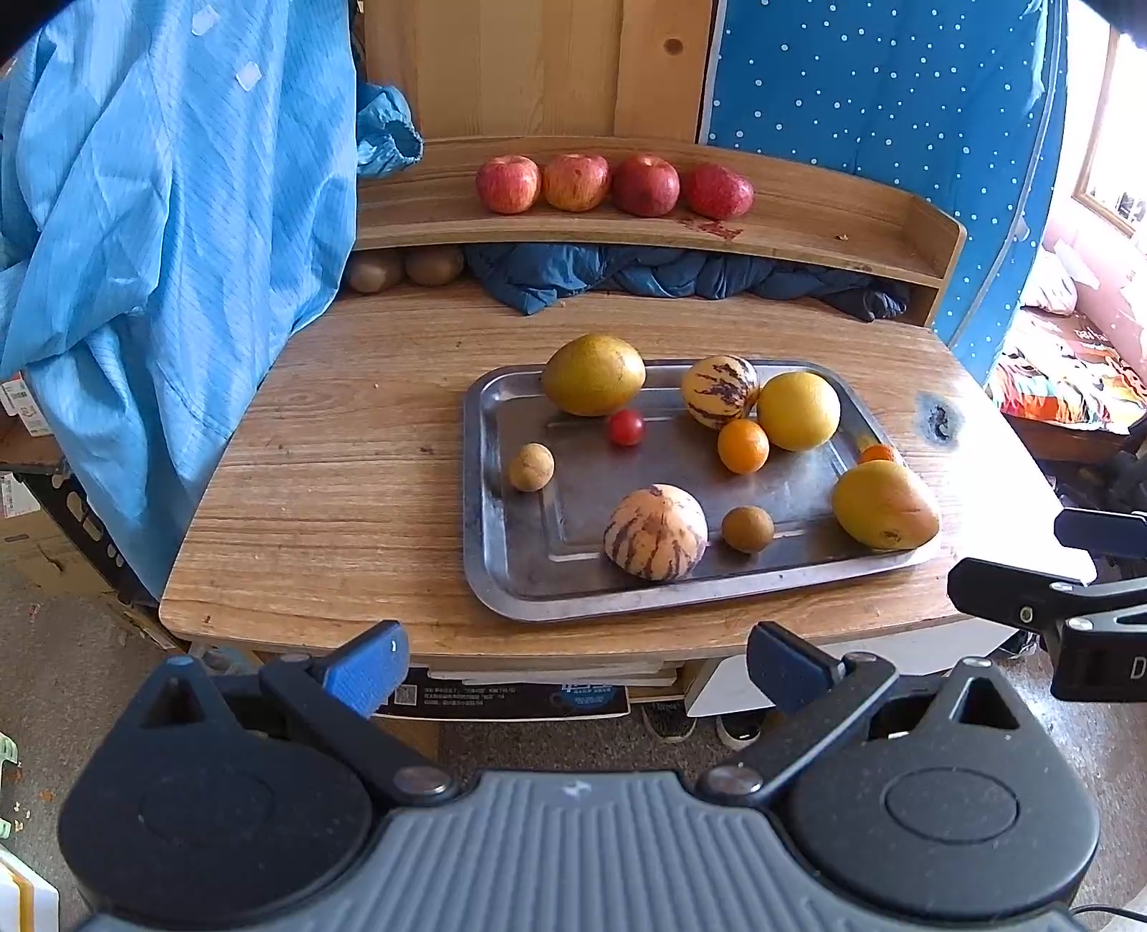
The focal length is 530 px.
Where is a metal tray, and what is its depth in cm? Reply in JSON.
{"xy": [502, 574], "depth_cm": 28.5}
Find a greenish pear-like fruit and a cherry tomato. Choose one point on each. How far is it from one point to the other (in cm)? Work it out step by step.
Greenish pear-like fruit: at (593, 375), depth ≈ 33.8 cm
Cherry tomato: at (626, 427), depth ≈ 34.9 cm
Offset across the image ≈ 3.9 cm
Depth offset = 34.9 - 33.8 = 1.1 cm
Straight-line distance = √(offset across the image² + depth offset²) = √(3.9² + 1.1²) = 4.1 cm
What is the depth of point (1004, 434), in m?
0.40
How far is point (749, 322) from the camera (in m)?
0.48
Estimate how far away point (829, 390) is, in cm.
33.9
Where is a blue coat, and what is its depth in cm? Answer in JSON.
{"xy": [165, 237], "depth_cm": 24.2}
